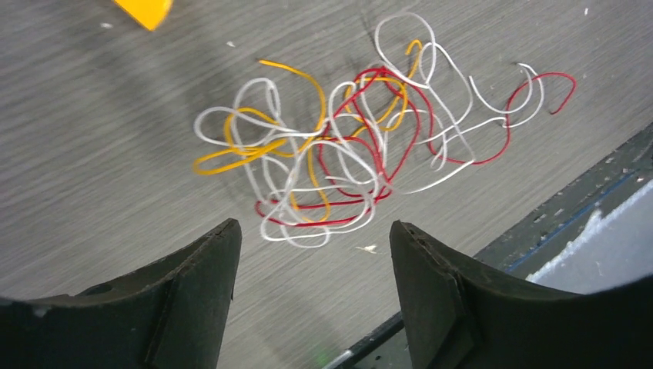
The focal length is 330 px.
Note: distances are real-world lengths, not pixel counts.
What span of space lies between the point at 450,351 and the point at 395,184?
0.614 ft

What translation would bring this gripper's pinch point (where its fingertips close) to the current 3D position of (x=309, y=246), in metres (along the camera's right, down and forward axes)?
(-0.009, 0.028, 0.104)

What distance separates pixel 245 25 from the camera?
0.175 meters

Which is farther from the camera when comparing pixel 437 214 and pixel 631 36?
pixel 631 36

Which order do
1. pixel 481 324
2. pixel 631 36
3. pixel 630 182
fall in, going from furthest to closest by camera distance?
1. pixel 630 182
2. pixel 631 36
3. pixel 481 324

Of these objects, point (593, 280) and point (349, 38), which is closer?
point (349, 38)

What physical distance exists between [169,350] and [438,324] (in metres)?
0.071

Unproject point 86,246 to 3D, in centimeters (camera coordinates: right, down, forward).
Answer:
(-13.3, 3.4, 18.3)

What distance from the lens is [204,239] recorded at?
0.370ft

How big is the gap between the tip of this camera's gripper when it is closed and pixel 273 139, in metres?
0.081

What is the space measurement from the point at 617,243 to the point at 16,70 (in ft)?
2.334

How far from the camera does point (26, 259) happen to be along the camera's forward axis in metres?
0.173

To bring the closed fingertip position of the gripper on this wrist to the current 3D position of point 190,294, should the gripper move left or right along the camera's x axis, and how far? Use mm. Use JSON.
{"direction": "left", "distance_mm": 34}

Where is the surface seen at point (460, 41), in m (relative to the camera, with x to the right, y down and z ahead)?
(0.097, -0.104, 0.240)

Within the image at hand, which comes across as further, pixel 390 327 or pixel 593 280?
pixel 593 280

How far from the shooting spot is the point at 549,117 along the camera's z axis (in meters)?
0.321

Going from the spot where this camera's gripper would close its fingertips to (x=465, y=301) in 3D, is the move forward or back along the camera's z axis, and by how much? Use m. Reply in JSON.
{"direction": "back", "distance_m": 0.072}

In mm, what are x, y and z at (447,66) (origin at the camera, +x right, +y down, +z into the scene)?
(89, -87, 243)

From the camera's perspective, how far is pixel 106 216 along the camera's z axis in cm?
18.2

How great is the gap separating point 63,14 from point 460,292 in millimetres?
188

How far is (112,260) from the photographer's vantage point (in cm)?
19.2

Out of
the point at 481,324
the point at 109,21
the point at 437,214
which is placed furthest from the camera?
the point at 437,214

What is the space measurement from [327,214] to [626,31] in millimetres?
346

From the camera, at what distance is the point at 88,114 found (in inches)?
6.30

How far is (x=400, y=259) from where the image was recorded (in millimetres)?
133

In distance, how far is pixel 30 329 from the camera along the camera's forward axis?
0.146 feet

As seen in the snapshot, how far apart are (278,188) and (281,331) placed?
0.131m
